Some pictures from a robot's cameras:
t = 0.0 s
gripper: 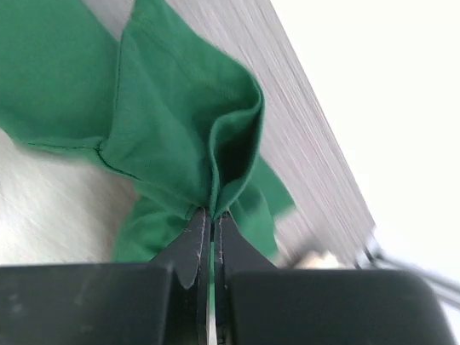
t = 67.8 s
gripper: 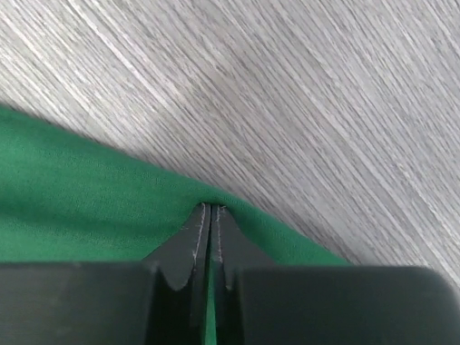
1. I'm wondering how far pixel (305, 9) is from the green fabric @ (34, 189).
5.0 inches
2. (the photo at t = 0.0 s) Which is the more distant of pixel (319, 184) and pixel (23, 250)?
pixel (319, 184)
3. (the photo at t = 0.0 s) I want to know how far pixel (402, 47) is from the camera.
11.1 inches
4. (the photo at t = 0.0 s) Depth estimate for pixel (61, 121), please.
9.5 inches
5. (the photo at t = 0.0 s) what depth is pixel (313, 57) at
14.2 inches
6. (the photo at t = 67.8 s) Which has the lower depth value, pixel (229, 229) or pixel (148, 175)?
pixel (229, 229)
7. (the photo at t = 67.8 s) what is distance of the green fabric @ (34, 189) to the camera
5.3 inches
